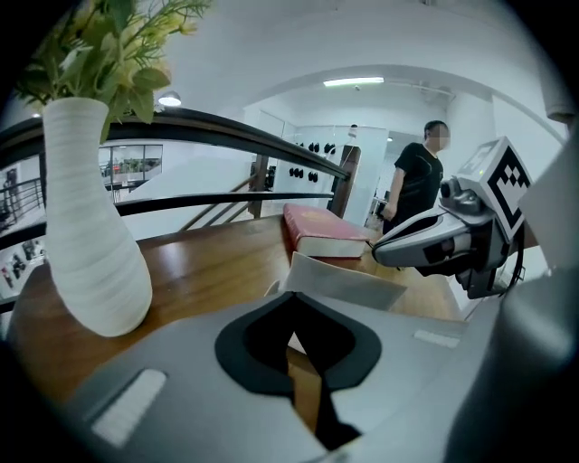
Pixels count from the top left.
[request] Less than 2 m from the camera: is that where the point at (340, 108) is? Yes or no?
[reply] no
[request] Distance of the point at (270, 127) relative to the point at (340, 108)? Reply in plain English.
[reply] It comes to 1.81 m.
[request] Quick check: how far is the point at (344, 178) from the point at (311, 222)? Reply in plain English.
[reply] Around 0.99 m.
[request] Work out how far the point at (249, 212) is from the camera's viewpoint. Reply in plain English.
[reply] Roughly 2.31 m.
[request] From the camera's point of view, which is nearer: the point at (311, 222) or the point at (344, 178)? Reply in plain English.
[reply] The point at (311, 222) is the nearer one.
